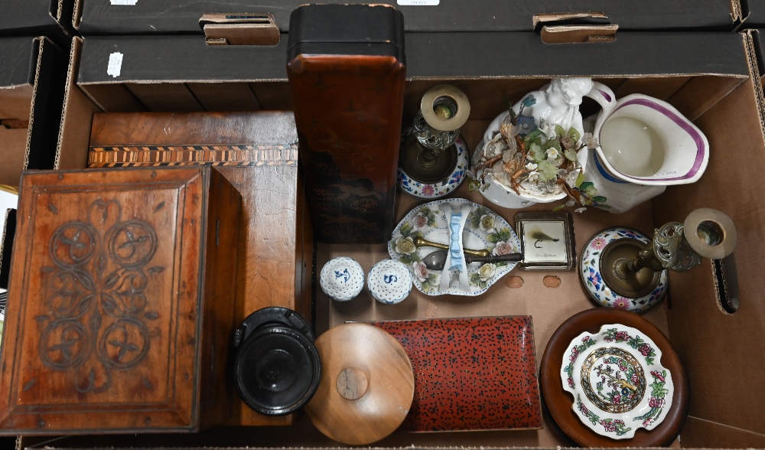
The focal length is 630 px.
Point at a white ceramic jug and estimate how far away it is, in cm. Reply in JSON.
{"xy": [649, 141], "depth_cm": 57.4}
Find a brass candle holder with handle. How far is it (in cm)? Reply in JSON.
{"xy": [651, 259], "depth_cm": 55.1}
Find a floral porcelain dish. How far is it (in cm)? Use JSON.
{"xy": [440, 233], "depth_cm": 62.6}
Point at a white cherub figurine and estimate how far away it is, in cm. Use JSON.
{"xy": [557, 102], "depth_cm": 51.6}
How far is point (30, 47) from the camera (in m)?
0.491
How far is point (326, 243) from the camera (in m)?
0.631
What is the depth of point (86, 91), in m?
0.496
